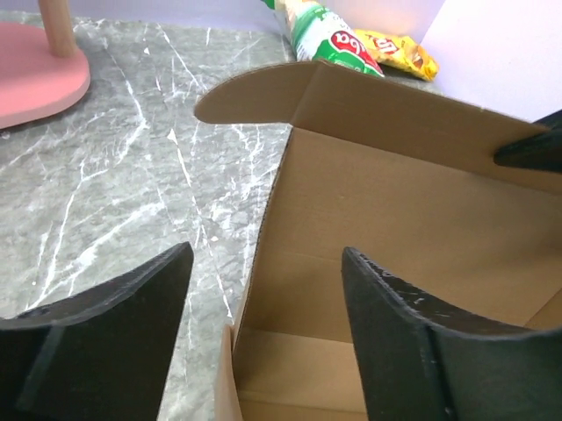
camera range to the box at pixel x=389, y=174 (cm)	21.6
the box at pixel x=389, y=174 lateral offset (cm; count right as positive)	7.4
